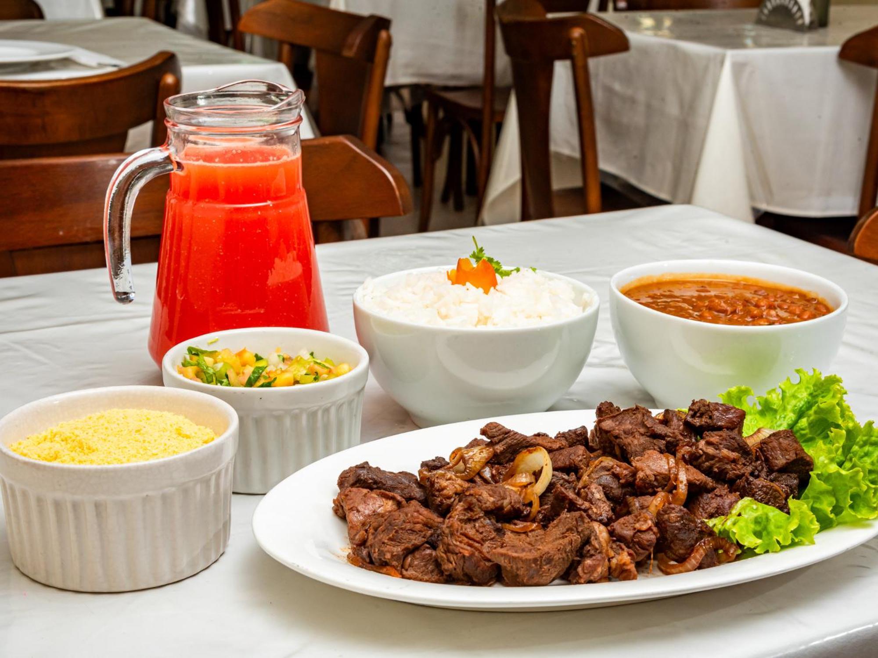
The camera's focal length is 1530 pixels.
Q: how long the white ceramic bowl near (475, 360) in real life
Report lengths in centimeters. Leave out the unit.
A: 13.8
Q: Estimate the ramekin of vinaigrette salad near (277, 394)'s real width, not how big it looks in the image. Report lengths in centimeters. Leave out the unit.
A: 10.4
Q: How wide is the glass pitcher, so I know how far to open the claw, in centimeters? Leave out the unit.
A: 16.4
